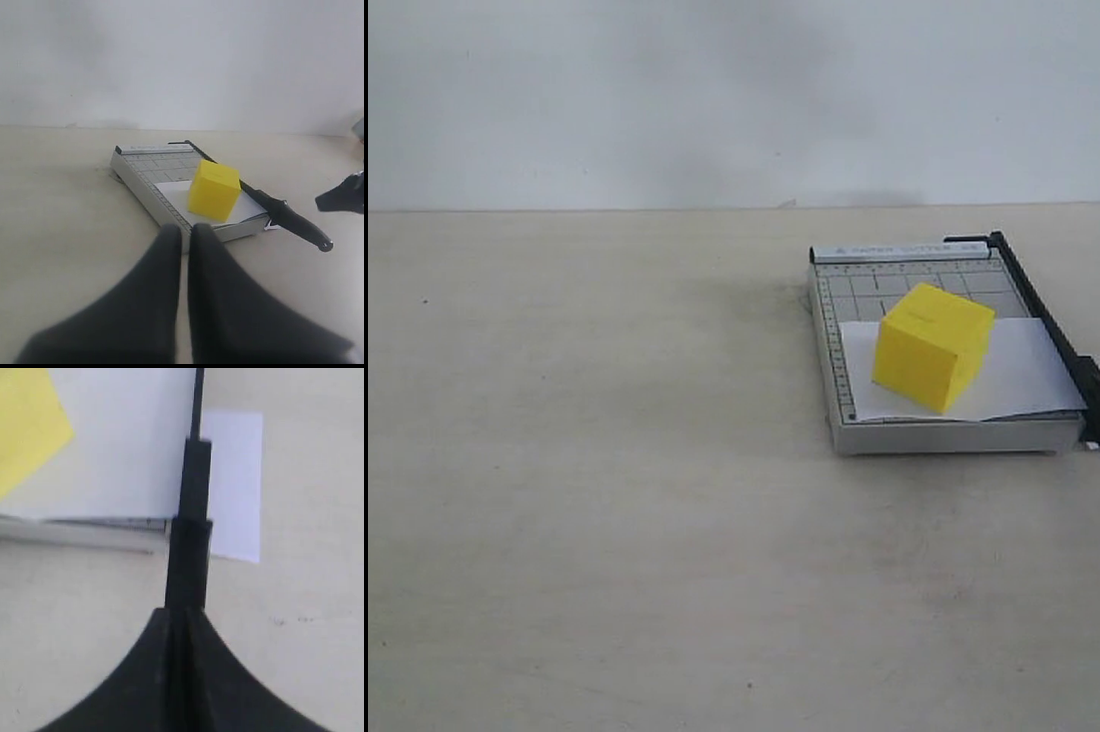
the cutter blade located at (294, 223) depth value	57 centimetres.
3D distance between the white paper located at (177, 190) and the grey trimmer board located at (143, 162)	9 centimetres.
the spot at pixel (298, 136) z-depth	114 centimetres.
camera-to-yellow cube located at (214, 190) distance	52 centimetres.
